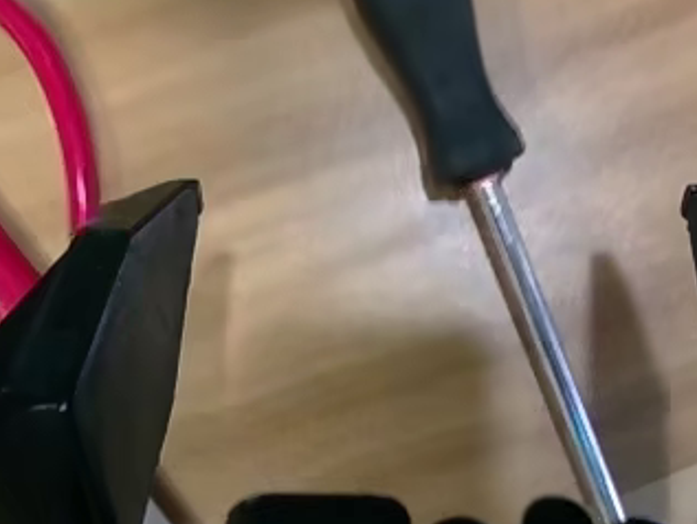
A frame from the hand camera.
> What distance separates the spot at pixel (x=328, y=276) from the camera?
approx. 6.8in
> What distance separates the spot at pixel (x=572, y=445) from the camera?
approx. 6.5in
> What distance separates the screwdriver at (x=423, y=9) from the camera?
approx. 6.2in
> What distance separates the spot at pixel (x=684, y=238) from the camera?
approx. 6.5in
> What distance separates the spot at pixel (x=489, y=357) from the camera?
approx. 6.6in
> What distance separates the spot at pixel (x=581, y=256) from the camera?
approx. 6.6in
